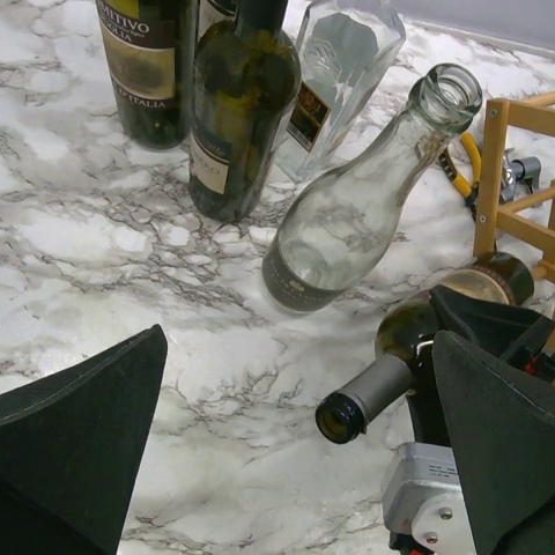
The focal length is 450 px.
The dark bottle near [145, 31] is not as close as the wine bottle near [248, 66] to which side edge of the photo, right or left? right
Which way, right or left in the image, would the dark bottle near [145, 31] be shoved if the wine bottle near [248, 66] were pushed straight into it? left
